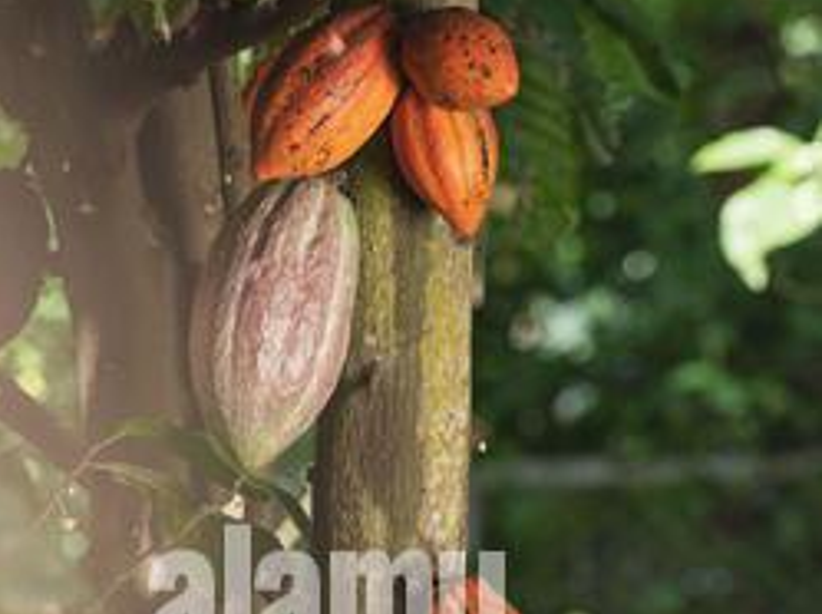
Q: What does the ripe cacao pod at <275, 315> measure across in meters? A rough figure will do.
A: roughly 0.1 m
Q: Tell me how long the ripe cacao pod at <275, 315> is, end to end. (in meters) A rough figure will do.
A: roughly 0.2 m
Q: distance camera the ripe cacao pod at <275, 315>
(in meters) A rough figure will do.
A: roughly 2.3 m
